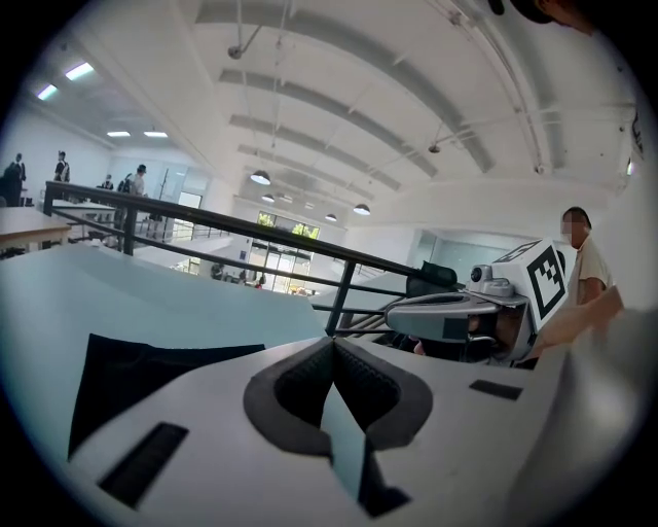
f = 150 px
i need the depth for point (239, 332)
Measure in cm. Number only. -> 33.4
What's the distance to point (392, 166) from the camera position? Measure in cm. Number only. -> 401.9
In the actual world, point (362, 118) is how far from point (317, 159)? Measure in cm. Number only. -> 220.1
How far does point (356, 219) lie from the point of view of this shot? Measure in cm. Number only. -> 681.1
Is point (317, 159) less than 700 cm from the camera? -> Yes.
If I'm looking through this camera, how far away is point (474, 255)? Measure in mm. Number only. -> 4167
